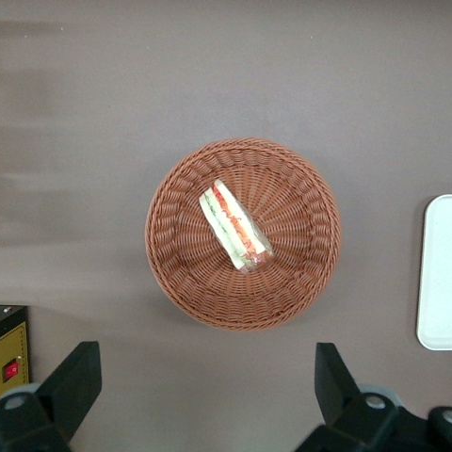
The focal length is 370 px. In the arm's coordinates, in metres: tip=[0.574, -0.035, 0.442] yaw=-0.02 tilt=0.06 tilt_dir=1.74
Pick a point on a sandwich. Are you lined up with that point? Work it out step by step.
Sandwich: pixel (235, 226)
Going straight down, the gripper lands at: (230, 245)
Offset right in the image ~ 0.008 m
Offset up in the image ~ 0.024 m
Image right, in the arm's axes = (cos(yaw), sin(yaw)) = (cos(-0.02), sin(-0.02)) = (1.000, -0.020)
Image up, in the arm's axes = (-sin(yaw), cos(yaw)) = (0.020, 1.000)
Move = offset right * image right + offset up * image up = 0.008 * (1.000, -0.020) + 0.024 * (0.020, 1.000) = (0.008, 0.024) m
Goal = tip + move = (0.574, -0.035) + (0.008, 0.024) = (0.582, -0.011) m
Distance to move = sqrt(0.008**2 + 0.024**2) = 0.025 m
Lined up (within 0.02 m)? 0.025 >= 0.02, so no
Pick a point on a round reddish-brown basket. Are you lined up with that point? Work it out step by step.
Round reddish-brown basket: pixel (169, 259)
Going straight down, the gripper lands at: (230, 245)
Offset right in the image ~ -0.099 m
Offset up in the image ~ -0.034 m
Image right, in the arm's axes = (cos(yaw), sin(yaw)) = (cos(-0.02), sin(-0.02)) = (1.000, -0.020)
Image up, in the arm's axes = (-sin(yaw), cos(yaw)) = (0.020, 1.000)
Move = offset right * image right + offset up * image up = -0.099 * (1.000, -0.020) + (-0.034) * (0.020, 1.000) = (-0.100, -0.032) m
Goal = tip + move = (0.574, -0.035) + (-0.100, -0.032) = (0.474, -0.067) m
Distance to move = sqrt((-0.100)**2 + (-0.032)**2) = 0.105 m
Lined up (within 0.02 m)? 0.105 >= 0.02, so no
